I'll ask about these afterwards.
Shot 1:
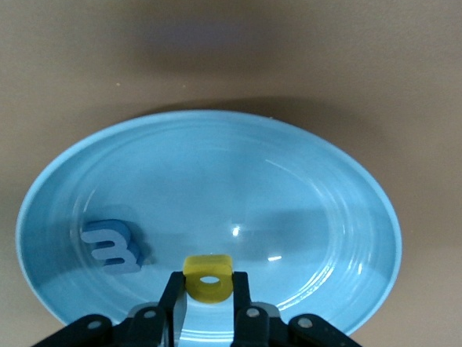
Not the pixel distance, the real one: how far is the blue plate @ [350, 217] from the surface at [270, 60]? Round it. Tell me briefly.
4 inches
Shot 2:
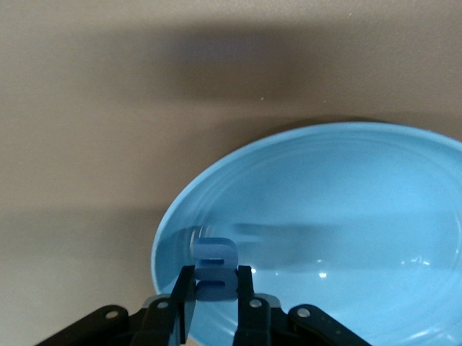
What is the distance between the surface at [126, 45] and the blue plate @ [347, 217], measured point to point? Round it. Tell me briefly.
Somewhere around 5 inches.
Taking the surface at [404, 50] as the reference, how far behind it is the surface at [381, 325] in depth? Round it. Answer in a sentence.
It's 3 inches farther away.
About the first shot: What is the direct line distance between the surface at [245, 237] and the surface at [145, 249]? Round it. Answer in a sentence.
I'd say 2 inches.
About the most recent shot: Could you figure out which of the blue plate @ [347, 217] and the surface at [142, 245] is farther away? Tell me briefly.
Probably the surface at [142, 245].
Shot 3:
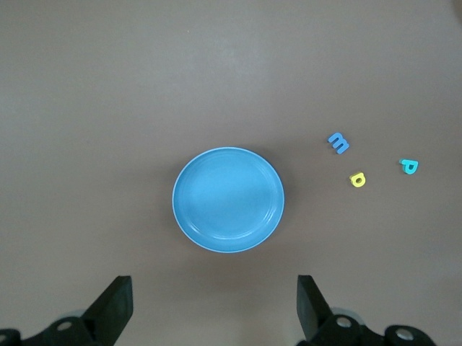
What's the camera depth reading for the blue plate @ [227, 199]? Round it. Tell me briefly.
Around 20 inches.
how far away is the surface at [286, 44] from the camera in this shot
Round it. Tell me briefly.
Depth: 18 inches.
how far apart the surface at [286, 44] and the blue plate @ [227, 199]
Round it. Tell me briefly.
Looks like 11 inches.
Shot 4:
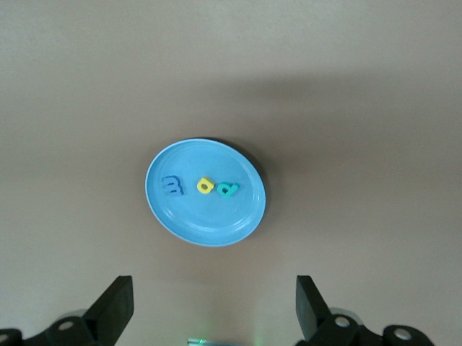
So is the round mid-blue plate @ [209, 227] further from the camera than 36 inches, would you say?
No.
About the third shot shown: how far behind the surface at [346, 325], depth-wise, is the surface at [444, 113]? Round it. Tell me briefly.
15 inches behind.
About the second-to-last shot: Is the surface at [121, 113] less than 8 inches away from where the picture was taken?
No.
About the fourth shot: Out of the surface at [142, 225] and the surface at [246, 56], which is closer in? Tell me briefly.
the surface at [246, 56]
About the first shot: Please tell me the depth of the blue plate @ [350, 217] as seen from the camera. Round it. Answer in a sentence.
The blue plate @ [350, 217] sits about 6 inches away.
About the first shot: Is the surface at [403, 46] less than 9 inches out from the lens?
Yes.
